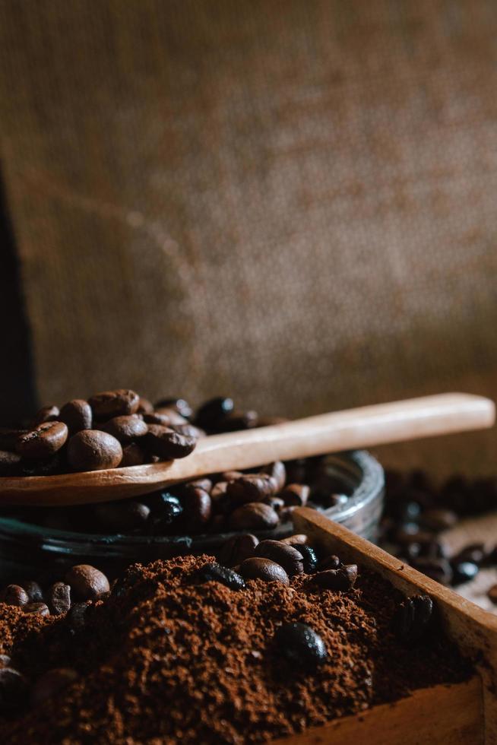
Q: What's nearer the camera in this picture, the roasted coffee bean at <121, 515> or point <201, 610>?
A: point <201, 610>
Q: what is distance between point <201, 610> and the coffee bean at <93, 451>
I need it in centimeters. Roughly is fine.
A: about 5 cm
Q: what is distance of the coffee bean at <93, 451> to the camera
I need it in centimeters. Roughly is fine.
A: about 23 cm
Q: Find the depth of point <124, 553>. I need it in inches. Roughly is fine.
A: about 9 in
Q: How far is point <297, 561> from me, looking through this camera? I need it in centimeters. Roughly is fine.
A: about 22 cm
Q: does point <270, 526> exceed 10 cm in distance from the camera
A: yes
